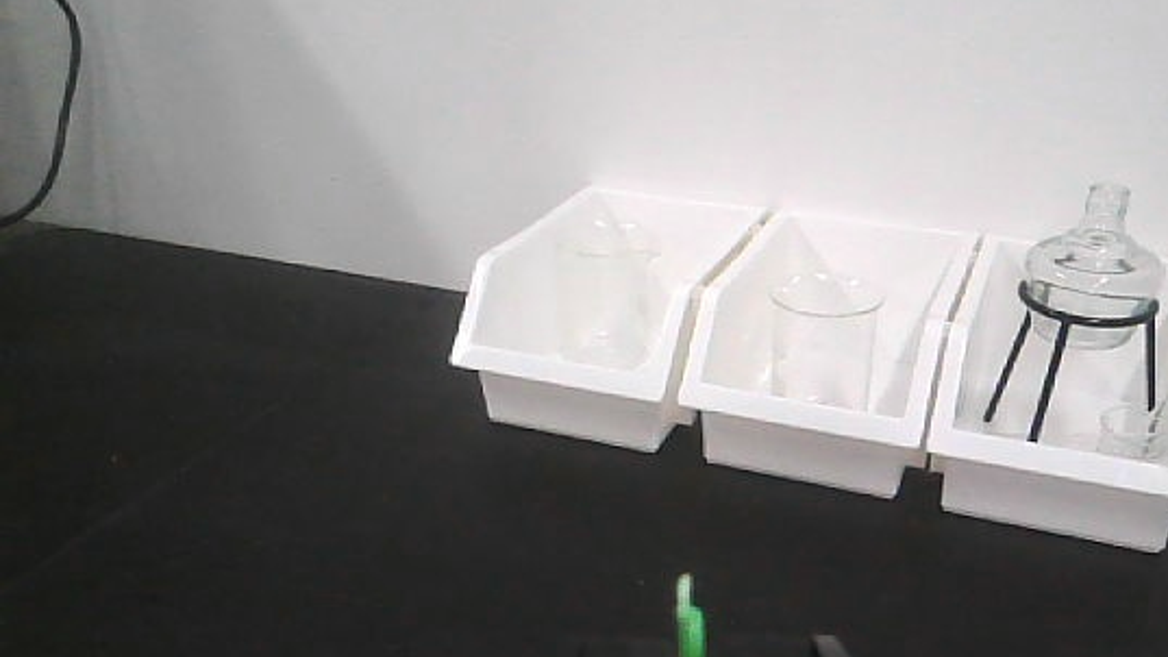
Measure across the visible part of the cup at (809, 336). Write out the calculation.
Physical size: about 6.6 cm
Edges: (773, 331), (872, 346)
Apparent size = sqrt((872 - 773)^2 + (346 - 331)^2) = 100 px
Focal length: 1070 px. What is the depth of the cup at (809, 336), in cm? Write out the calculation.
Depth = focal length * physical size / apparent size = 1070 * 6.6 / 100 = 70.6 cm
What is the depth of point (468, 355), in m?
0.719
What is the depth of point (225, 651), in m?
0.551
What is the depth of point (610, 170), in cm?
87.8
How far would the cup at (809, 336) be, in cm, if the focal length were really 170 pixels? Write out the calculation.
Depth = focal length * physical size / apparent size = 170 * 6.6 / 100 = 11.2 cm
